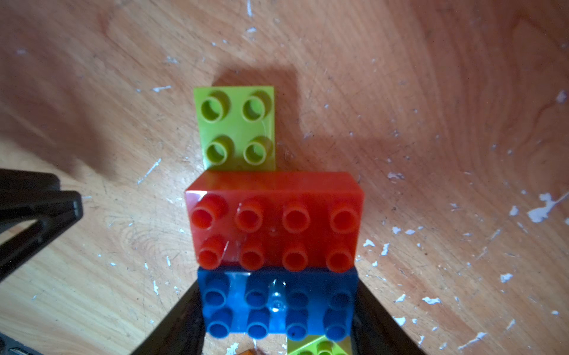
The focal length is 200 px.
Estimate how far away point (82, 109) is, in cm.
10.2
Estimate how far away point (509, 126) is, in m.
0.095
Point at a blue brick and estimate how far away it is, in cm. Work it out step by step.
Position in the image: (267, 301)
Edge pixels: (202, 302), (353, 304)
Size in pixels = √((353 - 202)² + (304 - 302)²) = 151 px
True size ≈ 6.1 cm
Distance from the camera = focal length × true size / size in pixels = 200 × 6.1 / 151 = 8.1 cm
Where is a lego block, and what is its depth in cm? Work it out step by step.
Position in the image: (234, 110)
Edge pixels: (198, 129), (274, 128)
Size in pixels = √((274 - 198)² + (129 - 128)²) = 76 px
True size ≈ 3.1 cm
Distance from the camera = focal length × true size / size in pixels = 200 × 3.1 / 76 = 8.2 cm
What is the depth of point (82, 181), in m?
0.116
